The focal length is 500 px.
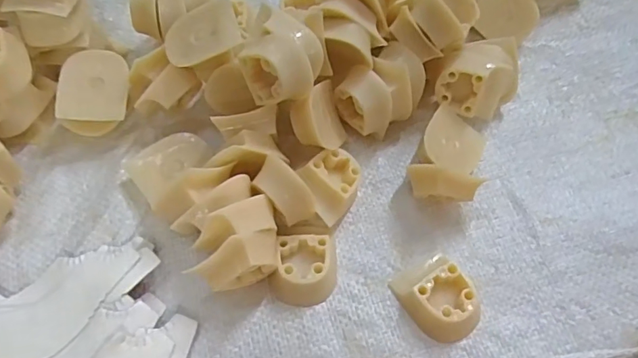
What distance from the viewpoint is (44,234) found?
29.4 centimetres

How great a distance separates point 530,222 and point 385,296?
0.341 feet

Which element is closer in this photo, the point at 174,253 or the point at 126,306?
the point at 126,306

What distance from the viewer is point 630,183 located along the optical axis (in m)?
0.320

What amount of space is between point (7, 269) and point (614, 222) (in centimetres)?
35.8

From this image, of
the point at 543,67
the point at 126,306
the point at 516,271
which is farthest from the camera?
the point at 543,67

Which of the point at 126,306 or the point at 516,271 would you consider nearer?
the point at 126,306

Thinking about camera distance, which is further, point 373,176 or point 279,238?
point 373,176

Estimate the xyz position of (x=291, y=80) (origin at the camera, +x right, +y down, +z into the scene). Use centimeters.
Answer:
(-1.5, -5.3, 26.8)

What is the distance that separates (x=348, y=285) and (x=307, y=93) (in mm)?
111

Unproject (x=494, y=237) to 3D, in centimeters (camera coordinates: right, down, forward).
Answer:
(10.7, 3.6, 30.0)

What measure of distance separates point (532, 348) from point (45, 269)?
273 millimetres

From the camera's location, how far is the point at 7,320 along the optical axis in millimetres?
264

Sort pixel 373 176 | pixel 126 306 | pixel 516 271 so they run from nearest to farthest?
1. pixel 126 306
2. pixel 516 271
3. pixel 373 176

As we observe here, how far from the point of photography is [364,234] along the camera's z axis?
0.300 m

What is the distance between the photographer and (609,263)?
29.3cm

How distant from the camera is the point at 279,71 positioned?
0.865 ft

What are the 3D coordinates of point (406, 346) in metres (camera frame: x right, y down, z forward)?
(0.048, 0.091, 0.267)

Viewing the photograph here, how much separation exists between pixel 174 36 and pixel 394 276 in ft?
0.636

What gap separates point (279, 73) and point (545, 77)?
0.211 meters

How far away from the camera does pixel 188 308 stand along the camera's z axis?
0.906 feet

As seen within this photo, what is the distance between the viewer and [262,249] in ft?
0.854

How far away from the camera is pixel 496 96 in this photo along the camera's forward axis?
0.317 meters
